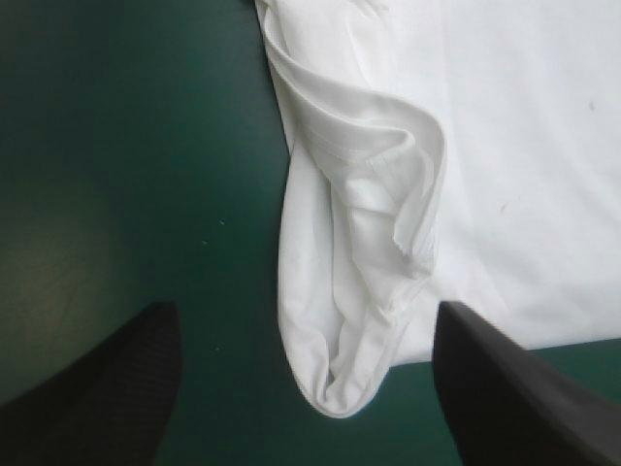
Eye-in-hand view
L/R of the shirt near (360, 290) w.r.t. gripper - right
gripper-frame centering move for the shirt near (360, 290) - 26 mm to the right, then 51 mm down
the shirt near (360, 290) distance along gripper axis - 108 mm
